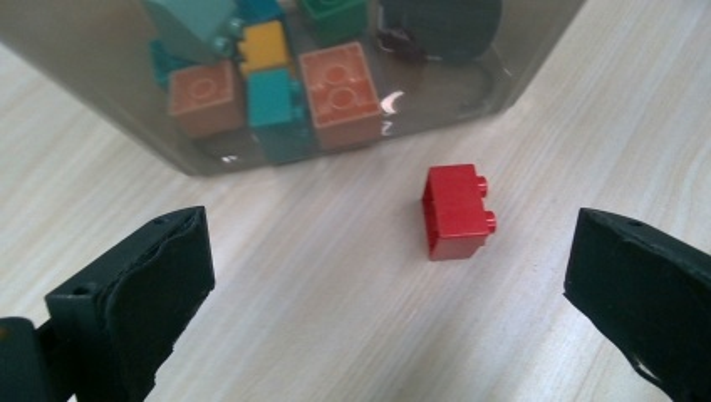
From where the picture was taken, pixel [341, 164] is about 19.2 cm away.
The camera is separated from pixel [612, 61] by 20.8 cm.
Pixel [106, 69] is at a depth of 11.5 cm.
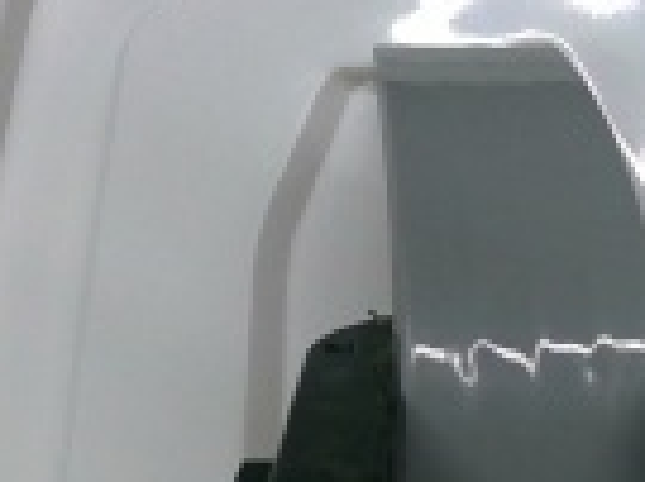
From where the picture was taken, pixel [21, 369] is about 14.8 cm away.
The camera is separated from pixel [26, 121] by 17.5 cm.
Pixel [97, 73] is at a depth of 17.8 cm.
